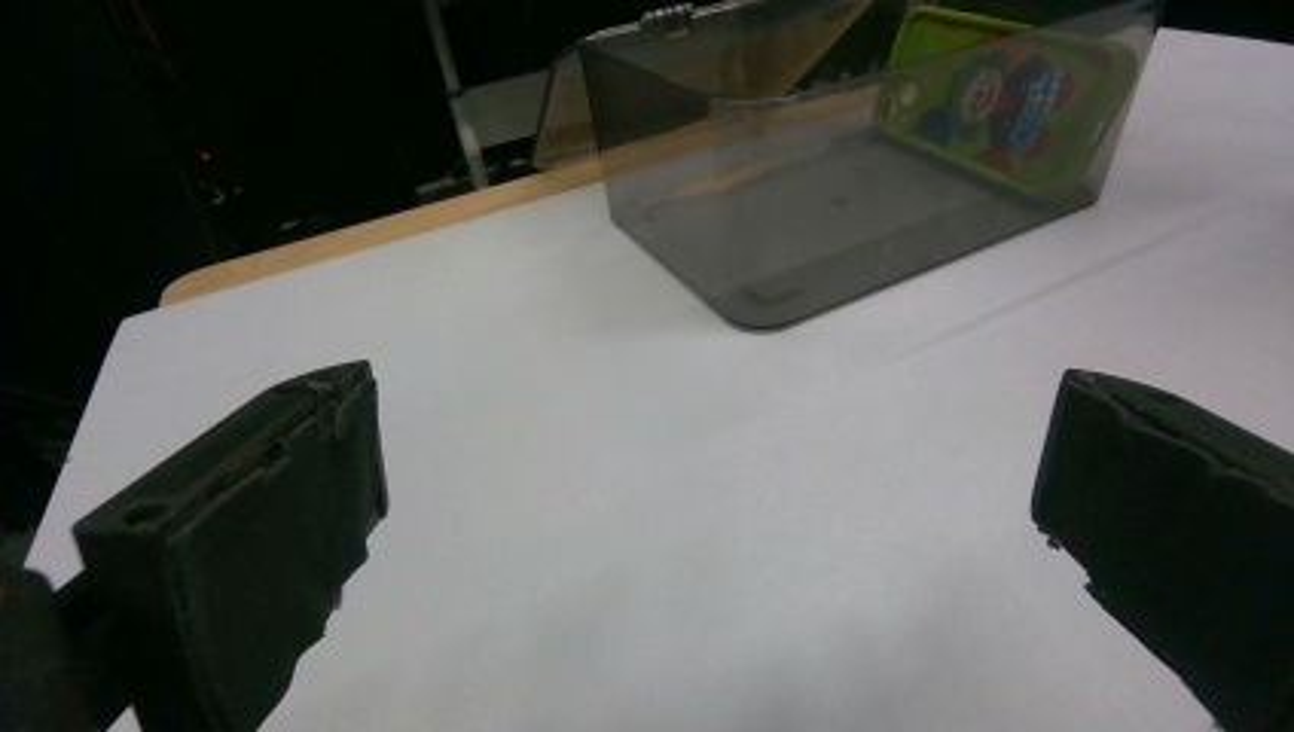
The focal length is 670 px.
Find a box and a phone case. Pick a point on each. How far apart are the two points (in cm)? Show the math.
Box: at (843, 138), depth ≈ 24.9 cm
Phone case: at (1005, 96), depth ≈ 27.3 cm
Difference across the image ≈ 7.9 cm
Depth difference = 27.3 - 24.9 = 2.4 cm
Total distance = √(difference across the image² + depth difference²) = √(7.9² + 2.4²) = 8.3 cm
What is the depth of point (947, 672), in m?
0.167
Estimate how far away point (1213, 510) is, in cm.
6.3
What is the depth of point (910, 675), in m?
0.167
